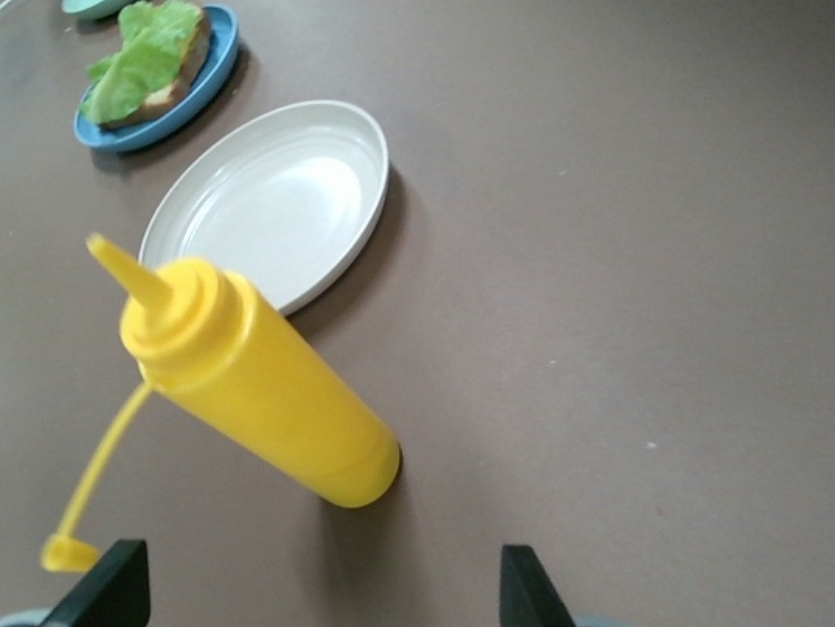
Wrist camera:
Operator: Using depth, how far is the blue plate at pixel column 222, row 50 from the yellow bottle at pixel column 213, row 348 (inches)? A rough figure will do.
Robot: 20 in
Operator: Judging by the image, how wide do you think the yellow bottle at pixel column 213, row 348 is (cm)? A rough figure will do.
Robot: 5 cm
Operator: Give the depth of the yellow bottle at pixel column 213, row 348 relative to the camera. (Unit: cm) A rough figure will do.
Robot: 18 cm
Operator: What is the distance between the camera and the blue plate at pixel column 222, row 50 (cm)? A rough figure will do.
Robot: 59 cm
